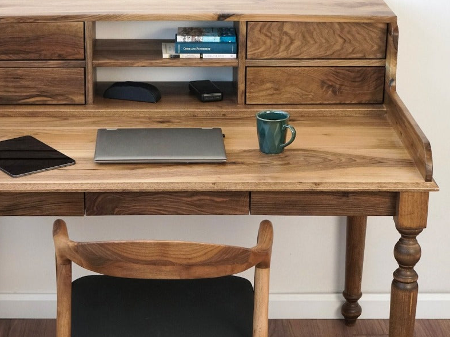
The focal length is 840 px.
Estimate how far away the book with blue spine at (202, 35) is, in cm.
230.3
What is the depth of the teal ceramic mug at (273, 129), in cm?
202.5
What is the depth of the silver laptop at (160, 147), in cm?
206.6
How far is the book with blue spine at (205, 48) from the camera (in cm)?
230.3
